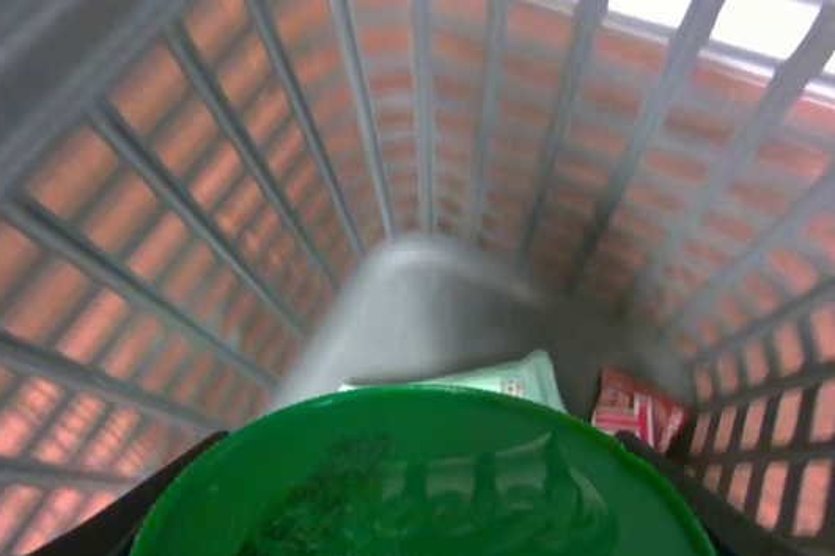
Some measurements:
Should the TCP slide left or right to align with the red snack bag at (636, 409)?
right
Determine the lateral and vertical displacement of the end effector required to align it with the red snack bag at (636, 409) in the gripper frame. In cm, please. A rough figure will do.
13cm right, 12cm down
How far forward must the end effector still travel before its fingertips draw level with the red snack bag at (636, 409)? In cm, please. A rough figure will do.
16cm
